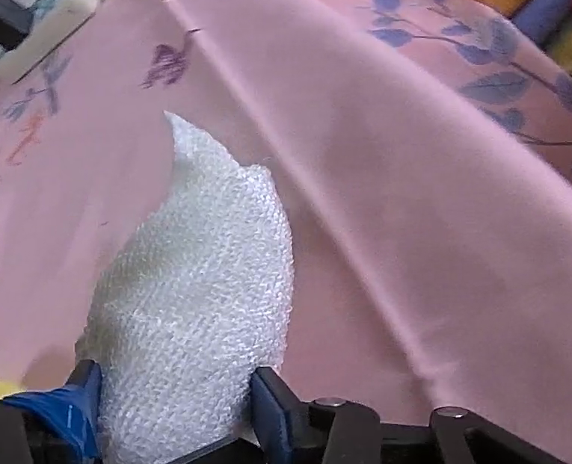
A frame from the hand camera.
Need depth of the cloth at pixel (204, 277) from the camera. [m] about 0.137 meters
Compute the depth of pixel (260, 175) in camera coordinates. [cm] about 14.9 centimeters
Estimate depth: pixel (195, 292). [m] about 0.135 meters
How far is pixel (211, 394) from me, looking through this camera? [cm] about 12.2 centimeters
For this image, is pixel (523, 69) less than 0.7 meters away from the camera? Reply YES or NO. YES
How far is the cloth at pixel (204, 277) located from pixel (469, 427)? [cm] about 7.6 centimeters
